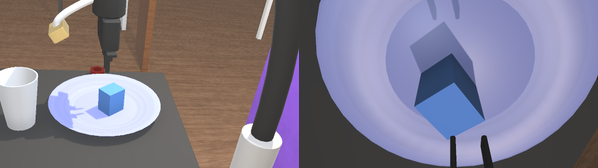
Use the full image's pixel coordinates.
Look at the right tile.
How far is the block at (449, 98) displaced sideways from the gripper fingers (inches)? left by 0.5 in
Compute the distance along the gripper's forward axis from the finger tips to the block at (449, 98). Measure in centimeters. 4.3 cm
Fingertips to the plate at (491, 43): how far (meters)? 0.108 m
